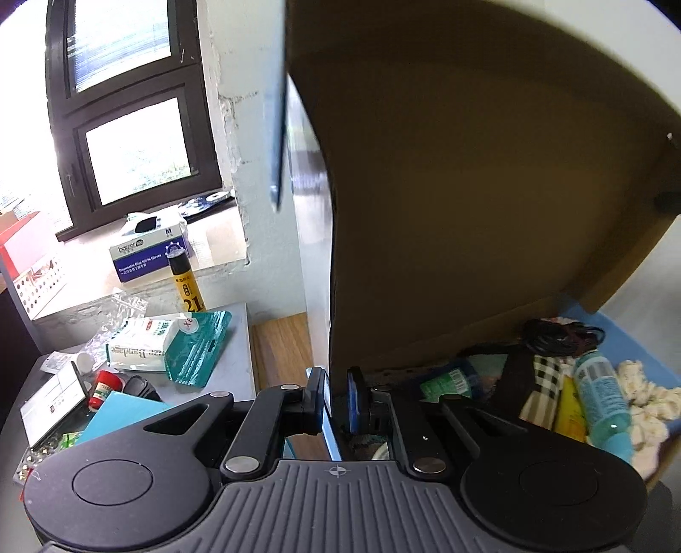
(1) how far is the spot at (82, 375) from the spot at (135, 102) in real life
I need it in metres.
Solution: ~1.156 metres
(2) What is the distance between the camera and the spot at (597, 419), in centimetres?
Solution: It's 17.9 centimetres away.
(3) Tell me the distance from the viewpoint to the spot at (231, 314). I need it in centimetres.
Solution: I'd say 40.6 centimetres.
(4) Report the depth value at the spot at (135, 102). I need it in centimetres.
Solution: Close to 89.5 centimetres.
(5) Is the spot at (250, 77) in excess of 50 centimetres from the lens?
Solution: no
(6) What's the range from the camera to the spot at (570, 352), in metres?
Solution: Estimated at 0.254 metres.
